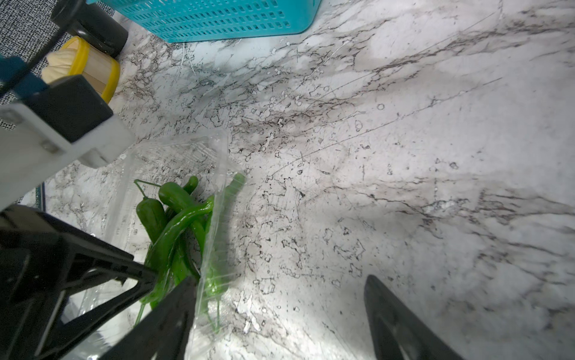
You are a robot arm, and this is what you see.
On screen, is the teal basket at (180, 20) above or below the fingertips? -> Above.
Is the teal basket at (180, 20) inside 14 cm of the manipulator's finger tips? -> Nope.
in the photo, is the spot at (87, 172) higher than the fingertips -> Yep.
